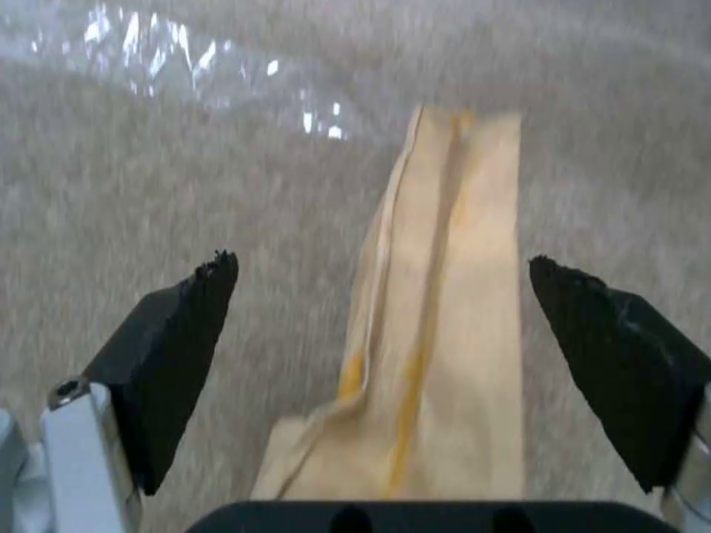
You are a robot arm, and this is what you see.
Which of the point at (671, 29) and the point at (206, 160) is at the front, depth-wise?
The point at (206, 160).
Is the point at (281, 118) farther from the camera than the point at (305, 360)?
Yes.
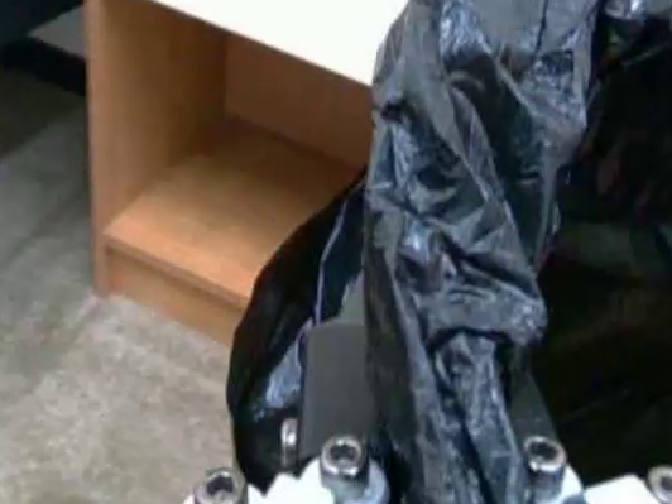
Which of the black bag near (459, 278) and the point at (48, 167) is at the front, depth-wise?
The black bag near (459, 278).
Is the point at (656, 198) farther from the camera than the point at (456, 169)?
Yes.
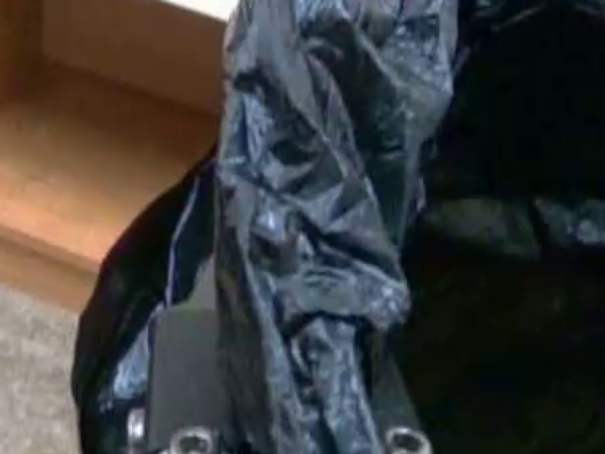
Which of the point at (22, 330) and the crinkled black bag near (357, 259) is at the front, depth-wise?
The crinkled black bag near (357, 259).
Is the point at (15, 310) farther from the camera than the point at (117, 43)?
No.
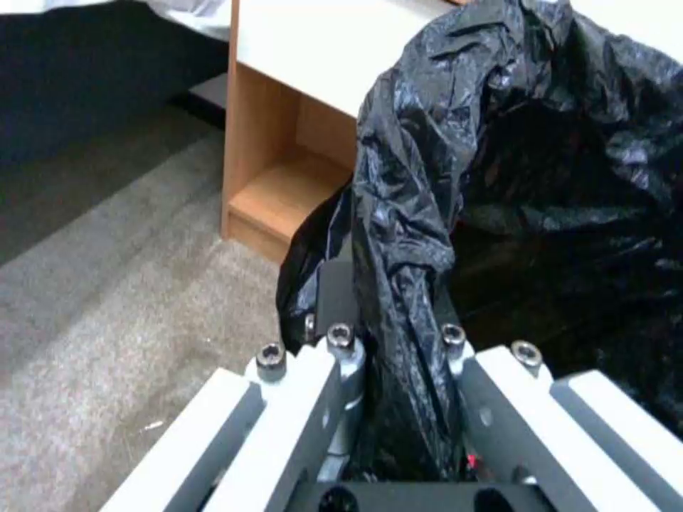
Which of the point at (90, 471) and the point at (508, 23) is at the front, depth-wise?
The point at (508, 23).
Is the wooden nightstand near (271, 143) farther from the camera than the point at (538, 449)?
Yes.
